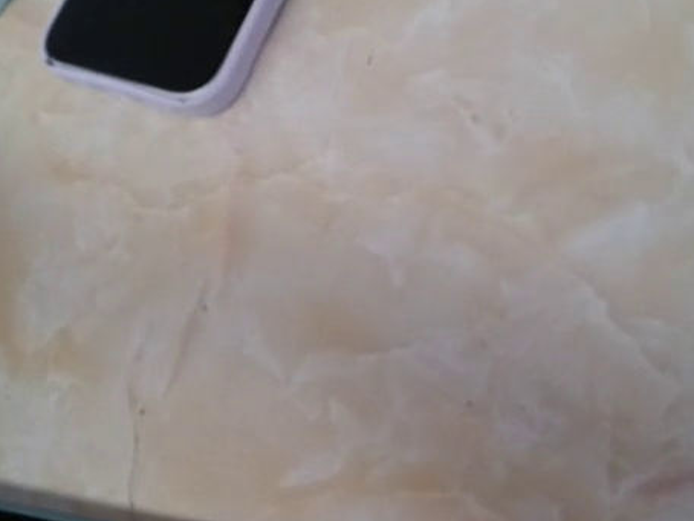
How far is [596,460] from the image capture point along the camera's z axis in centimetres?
17.8

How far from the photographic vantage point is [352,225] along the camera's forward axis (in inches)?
8.26

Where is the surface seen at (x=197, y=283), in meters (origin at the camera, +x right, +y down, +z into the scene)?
(-0.042, 0.006, 0.216)

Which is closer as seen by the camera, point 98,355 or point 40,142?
point 98,355

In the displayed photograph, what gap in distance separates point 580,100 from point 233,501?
0.463 ft

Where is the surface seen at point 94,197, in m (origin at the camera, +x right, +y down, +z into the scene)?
(-0.078, -0.019, 0.233)

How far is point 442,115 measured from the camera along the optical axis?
21.2cm

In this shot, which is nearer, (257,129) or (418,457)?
(418,457)

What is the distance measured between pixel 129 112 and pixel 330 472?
0.128 metres

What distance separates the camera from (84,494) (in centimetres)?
20.7

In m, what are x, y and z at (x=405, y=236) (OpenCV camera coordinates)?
(0.016, -0.006, 0.205)

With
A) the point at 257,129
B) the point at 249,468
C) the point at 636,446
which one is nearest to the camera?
the point at 636,446

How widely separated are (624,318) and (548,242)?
2.7cm

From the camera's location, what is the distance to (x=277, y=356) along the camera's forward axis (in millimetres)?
205

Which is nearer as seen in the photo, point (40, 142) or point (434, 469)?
point (434, 469)

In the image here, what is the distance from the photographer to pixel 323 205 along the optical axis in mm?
214

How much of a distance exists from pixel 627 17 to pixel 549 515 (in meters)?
0.136

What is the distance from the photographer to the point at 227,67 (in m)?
0.220

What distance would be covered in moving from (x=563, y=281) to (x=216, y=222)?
0.097m

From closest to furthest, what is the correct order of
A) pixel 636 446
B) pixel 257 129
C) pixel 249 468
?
pixel 636 446, pixel 249 468, pixel 257 129

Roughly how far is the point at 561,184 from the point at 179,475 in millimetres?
127

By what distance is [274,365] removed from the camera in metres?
0.204

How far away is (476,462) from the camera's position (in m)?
0.185
